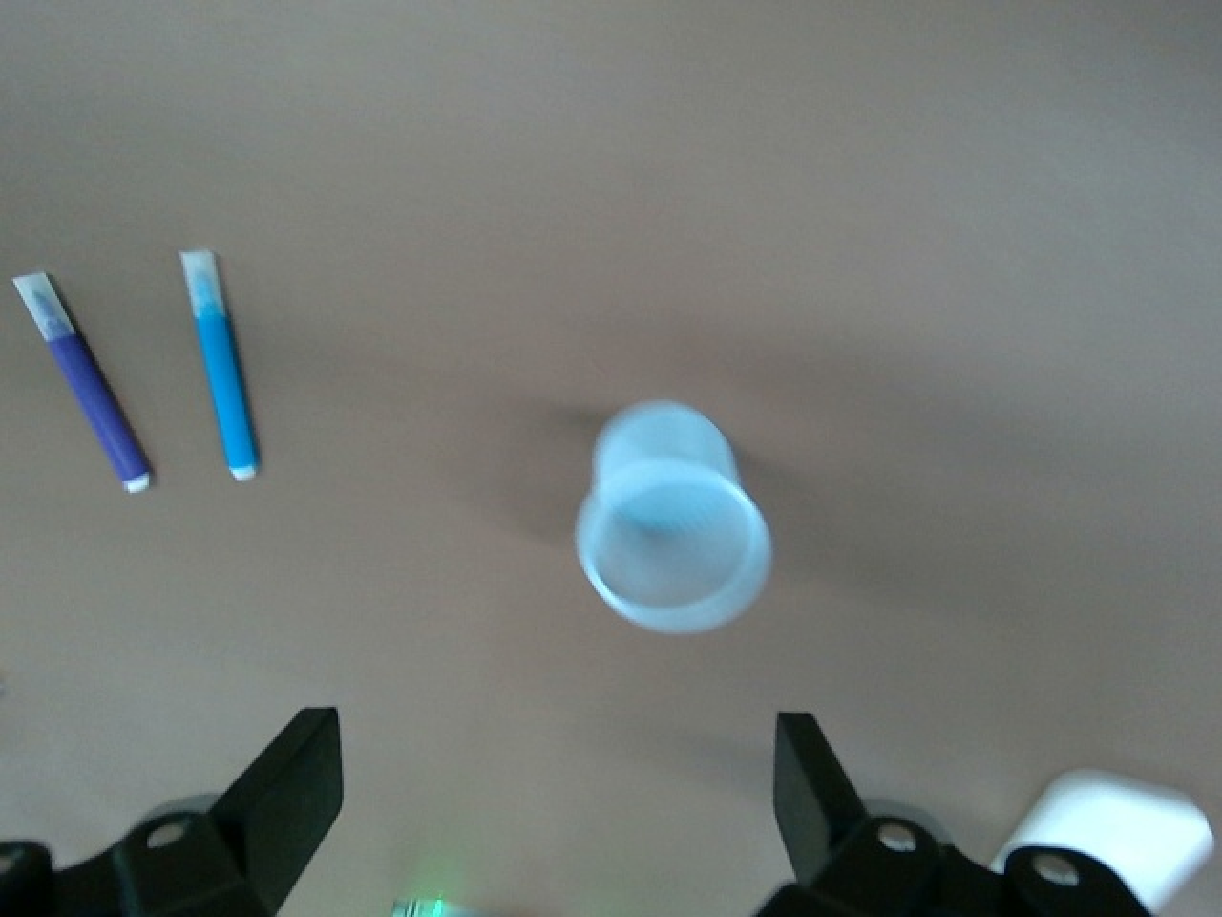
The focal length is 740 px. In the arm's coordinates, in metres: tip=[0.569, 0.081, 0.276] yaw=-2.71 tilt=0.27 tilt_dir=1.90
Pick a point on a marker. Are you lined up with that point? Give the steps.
Marker: at (69, 352)
Spot straight below the gripper: (603, 383)
Error right in the picture ≈ -0.301 m
Error up in the picture ≈ 0.024 m
Picture right, in the arm's axes = (cos(yaw), sin(yaw)) = (cos(-2.71), sin(-2.71)) = (-0.908, -0.418)
Picture up, in the arm's axes = (-sin(yaw), cos(yaw)) = (0.418, -0.908)
Move = error right × picture right + error up × picture up = -0.301 × (-0.908, -0.418) + 0.024 × (0.418, -0.908) = (0.283, 0.104) m
Target = tip + move = (0.569, 0.081) + (0.283, 0.104) = (0.852, 0.185) m
Length of the move = √(0.283² + 0.104²) = 0.302 m
Lined up (within 0.02 m)? 0.302 ≥ 0.02, so no
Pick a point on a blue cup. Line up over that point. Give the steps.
Blue cup: at (673, 535)
Spot straight below the gripper: (603, 383)
Error right in the picture ≈ 0.041 m
Error up in the picture ≈ -0.091 m
Picture right, in the arm's axes = (cos(yaw), sin(yaw)) = (cos(-2.71), sin(-2.71)) = (-0.908, -0.418)
Picture up, in the arm's axes = (-sin(yaw), cos(yaw)) = (0.418, -0.908)
Move = error right × picture right + error up × picture up = 0.041 × (-0.908, -0.418) + (-0.091) × (0.418, -0.908) = (-0.075, 0.065) m
Target = tip + move = (0.569, 0.081) + (-0.075, 0.065) = (0.494, 0.146) m
Length of the move = √((-0.075)² + 0.065²) = 0.099 m
Already lined up (within 0.02 m)? 0.099 ≥ 0.02, so no
